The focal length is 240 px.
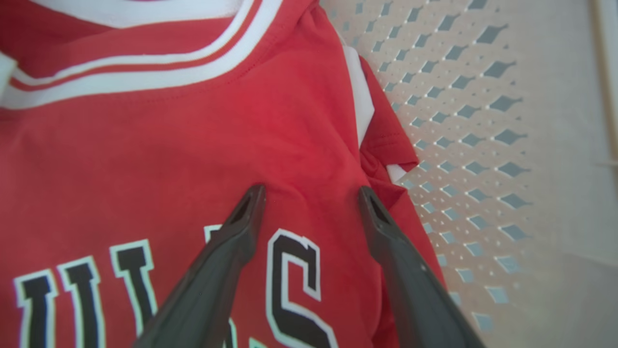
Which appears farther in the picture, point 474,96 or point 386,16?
point 386,16

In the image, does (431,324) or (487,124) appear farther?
(487,124)

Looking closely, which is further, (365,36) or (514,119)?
(365,36)

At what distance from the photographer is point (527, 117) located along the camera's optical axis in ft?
0.235

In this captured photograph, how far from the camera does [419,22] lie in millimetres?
94

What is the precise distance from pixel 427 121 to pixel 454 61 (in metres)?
0.027

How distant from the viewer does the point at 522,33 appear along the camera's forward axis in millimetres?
66

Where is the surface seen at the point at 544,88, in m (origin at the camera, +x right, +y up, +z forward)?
(0.069, 0.028, 0.066)

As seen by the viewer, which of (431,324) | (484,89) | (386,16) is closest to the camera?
(431,324)

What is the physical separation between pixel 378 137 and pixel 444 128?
3.7 centimetres

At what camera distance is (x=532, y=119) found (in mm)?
71

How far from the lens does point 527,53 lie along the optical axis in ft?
0.219

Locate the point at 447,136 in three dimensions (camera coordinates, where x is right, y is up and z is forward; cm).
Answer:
(5.9, 2.0, 10.0)

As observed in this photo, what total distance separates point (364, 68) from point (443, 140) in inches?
2.31

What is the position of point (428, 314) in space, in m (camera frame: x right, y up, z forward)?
(0.031, -0.034, 0.059)

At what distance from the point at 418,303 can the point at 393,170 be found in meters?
0.083

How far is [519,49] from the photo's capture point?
0.224 feet

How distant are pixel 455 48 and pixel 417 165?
5.3 centimetres

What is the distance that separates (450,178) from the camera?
4.05 inches

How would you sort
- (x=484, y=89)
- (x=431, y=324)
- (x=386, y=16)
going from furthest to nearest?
1. (x=386, y=16)
2. (x=484, y=89)
3. (x=431, y=324)

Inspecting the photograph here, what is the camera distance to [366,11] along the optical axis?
11.5 cm

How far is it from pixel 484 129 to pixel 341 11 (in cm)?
10.0

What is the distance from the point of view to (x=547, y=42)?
6.2 centimetres
